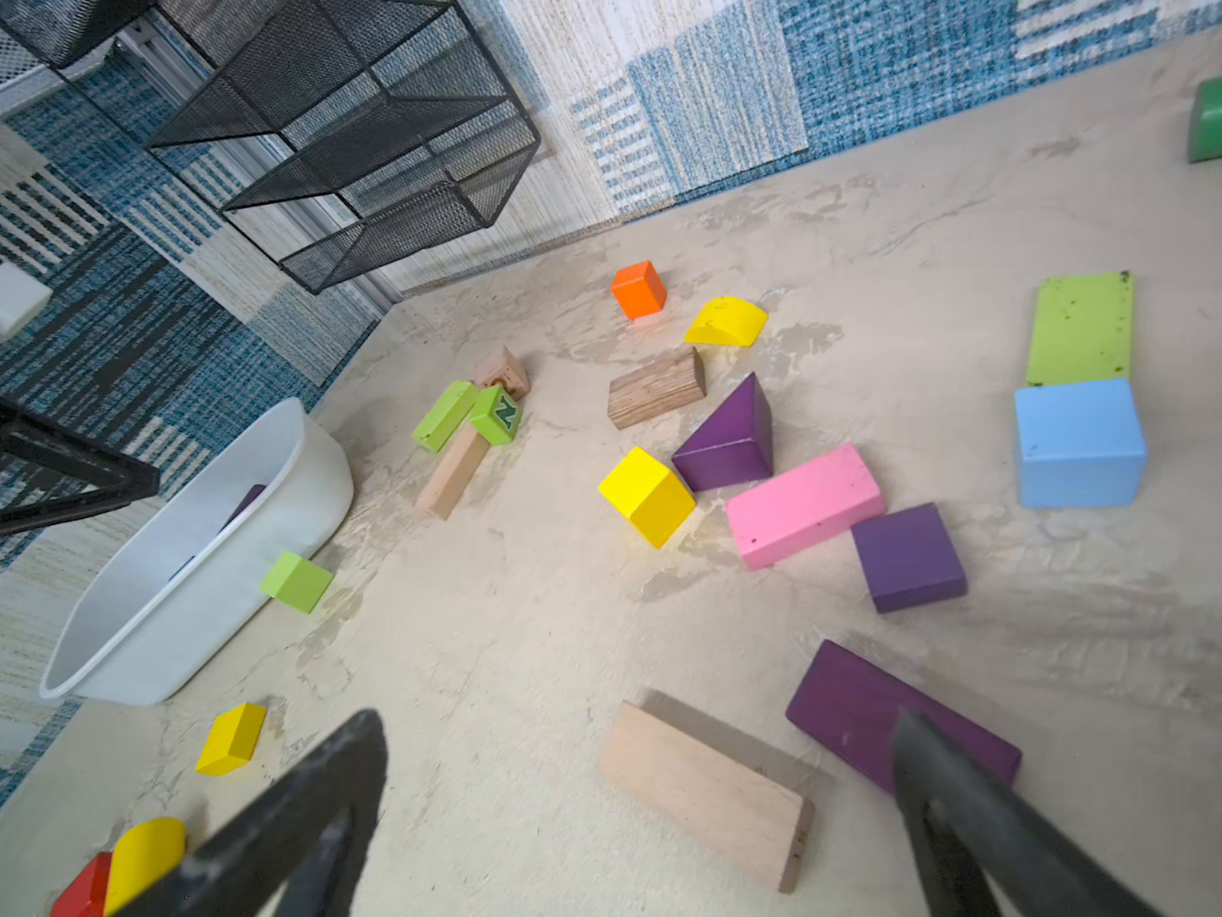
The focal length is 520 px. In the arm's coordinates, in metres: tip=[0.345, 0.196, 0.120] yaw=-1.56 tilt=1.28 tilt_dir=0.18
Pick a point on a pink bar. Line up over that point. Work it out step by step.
Pink bar: pixel (803, 503)
Going straight down, the gripper lands at: (788, 845)
Offset right in the picture ≈ 0.029 m
Offset up in the picture ≈ 0.108 m
Picture right, in the arm's axes = (cos(yaw), sin(yaw)) = (cos(-1.56), sin(-1.56)) = (0.011, -1.000)
Picture up, in the arm's axes = (-sin(yaw), cos(yaw)) = (1.000, 0.011)
Move = offset right · picture right + offset up · picture up = 0.029 · (0.011, -1.000) + 0.108 · (1.000, 0.011) = (0.108, -0.028) m
New position = tip + move = (0.345, 0.196) + (0.108, -0.028) = (0.453, 0.168) m
Length of the move = √(0.108² + (-0.028)²) = 0.112 m
Lined up to begin with (within 0.02 m)? 0.112 ≥ 0.02, so no
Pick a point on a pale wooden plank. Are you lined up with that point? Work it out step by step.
Pale wooden plank: pixel (709, 795)
Going straight down, the gripper lands at: (788, 845)
Offset right in the picture ≈ -0.024 m
Offset up in the picture ≈ 0.014 m
Picture right, in the arm's axes = (cos(yaw), sin(yaw)) = (cos(-1.56), sin(-1.56)) = (0.011, -1.000)
Picture up, in the arm's axes = (-sin(yaw), cos(yaw)) = (1.000, 0.011)
Move = offset right · picture right + offset up · picture up = -0.024 · (0.011, -1.000) + 0.014 · (1.000, 0.011) = (0.014, 0.024) m
New position = tip + move = (0.345, 0.196) + (0.014, 0.024) = (0.359, 0.220) m
Length of the move = √(0.014² + 0.024²) = 0.028 m
Lined up (within 0.02 m)? 0.028 ≥ 0.02, so no
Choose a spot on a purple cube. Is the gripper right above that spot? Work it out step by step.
Purple cube: pixel (906, 555)
Going straight down, the gripper lands at: (788, 845)
Offset right in the picture ≈ 0.059 m
Offset up in the picture ≈ 0.075 m
Picture right, in the arm's axes = (cos(yaw), sin(yaw)) = (cos(-1.56), sin(-1.56)) = (0.011, -1.000)
Picture up, in the arm's axes = (-sin(yaw), cos(yaw)) = (1.000, 0.011)
Move = offset right · picture right + offset up · picture up = 0.059 · (0.011, -1.000) + 0.075 · (1.000, 0.011) = (0.076, -0.058) m
New position = tip + move = (0.345, 0.196) + (0.076, -0.058) = (0.421, 0.138) m
Length of the move = √(0.076² + (-0.058)²) = 0.096 m
Lined up (within 0.02 m)? 0.096 ≥ 0.02, so no
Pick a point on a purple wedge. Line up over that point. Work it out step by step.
Purple wedge: pixel (732, 439)
Going straight down, the gripper lands at: (788, 845)
Offset right in the picture ≈ 0.008 m, ignoring height (the point only appears left of the landing spot because of the viewpoint)
Offset up in the picture ≈ 0.139 m
Picture right, in the arm's axes = (cos(yaw), sin(yaw)) = (cos(-1.56), sin(-1.56)) = (0.011, -1.000)
Picture up, in the arm's axes = (-sin(yaw), cos(yaw)) = (1.000, 0.011)
Move = offset right · picture right + offset up · picture up = 0.008 · (0.011, -1.000) + 0.139 · (1.000, 0.011) = (0.139, -0.006) m
New position = tip + move = (0.345, 0.196) + (0.139, -0.006) = (0.484, 0.190) m
Length of the move = √(0.139² + (-0.006)²) = 0.139 m
Lined up to begin with (within 0.02 m)? 0.139 ≥ 0.02, so no
